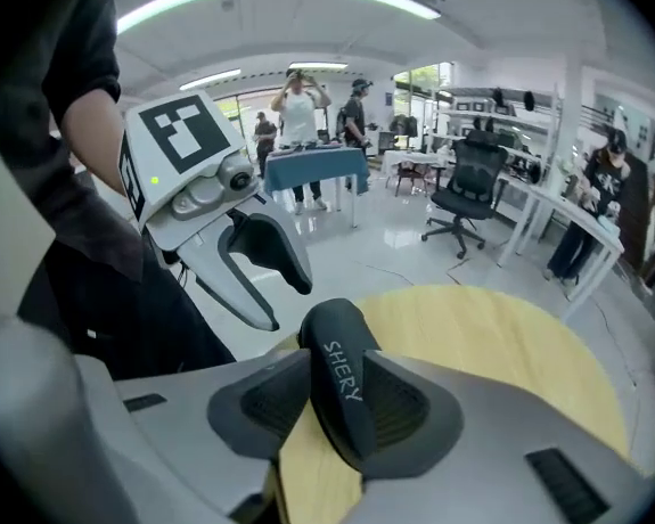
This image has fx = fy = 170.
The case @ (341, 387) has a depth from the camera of 9.9 cm.
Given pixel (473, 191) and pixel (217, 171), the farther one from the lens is pixel (473, 191).
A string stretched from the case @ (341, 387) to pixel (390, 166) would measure 290.4 cm.
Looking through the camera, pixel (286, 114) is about 156.0 cm away.
